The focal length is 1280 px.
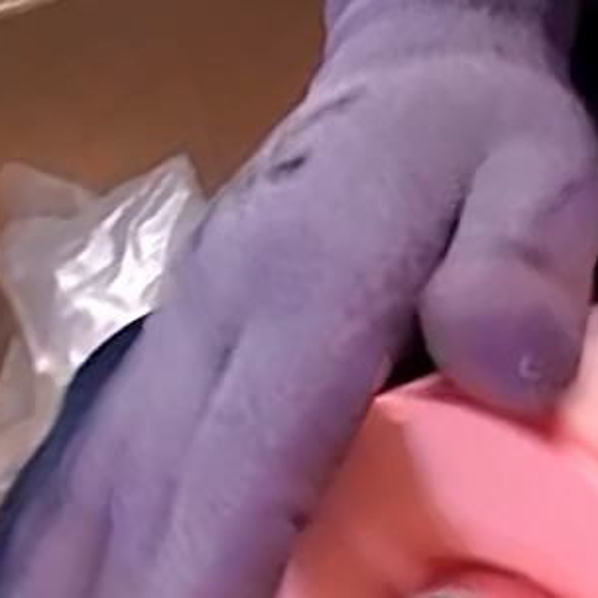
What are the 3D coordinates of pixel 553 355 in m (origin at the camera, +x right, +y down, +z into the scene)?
(0.036, 0.008, 0.182)

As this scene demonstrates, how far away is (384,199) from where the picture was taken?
0.213 metres

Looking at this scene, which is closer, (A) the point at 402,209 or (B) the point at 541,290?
(B) the point at 541,290

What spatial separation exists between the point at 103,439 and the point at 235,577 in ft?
0.183

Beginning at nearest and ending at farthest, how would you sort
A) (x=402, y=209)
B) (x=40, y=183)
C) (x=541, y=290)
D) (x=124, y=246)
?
(x=541, y=290) < (x=402, y=209) < (x=124, y=246) < (x=40, y=183)

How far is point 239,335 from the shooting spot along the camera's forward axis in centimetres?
21.5

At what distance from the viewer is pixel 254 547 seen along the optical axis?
201 millimetres

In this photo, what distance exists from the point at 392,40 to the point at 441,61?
1.7 cm

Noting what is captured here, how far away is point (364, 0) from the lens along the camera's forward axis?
0.904 feet

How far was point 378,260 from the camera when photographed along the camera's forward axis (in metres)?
0.209

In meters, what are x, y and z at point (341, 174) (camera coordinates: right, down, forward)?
(0.007, -0.022, 0.221)

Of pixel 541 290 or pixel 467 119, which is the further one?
pixel 467 119

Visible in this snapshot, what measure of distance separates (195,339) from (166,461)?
0.82 inches

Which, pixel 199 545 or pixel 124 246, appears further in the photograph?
pixel 124 246

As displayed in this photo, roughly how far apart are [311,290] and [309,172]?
0.026 meters

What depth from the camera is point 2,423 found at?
70.5cm

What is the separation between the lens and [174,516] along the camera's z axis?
210 mm

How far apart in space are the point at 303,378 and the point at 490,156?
0.165 ft

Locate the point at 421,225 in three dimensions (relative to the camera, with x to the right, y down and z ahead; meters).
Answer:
(0.021, -0.012, 0.212)

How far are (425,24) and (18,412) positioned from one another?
502mm

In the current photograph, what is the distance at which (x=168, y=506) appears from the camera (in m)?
0.214

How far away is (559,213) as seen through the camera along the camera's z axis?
8.24 inches

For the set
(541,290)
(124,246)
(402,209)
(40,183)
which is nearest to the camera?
(541,290)
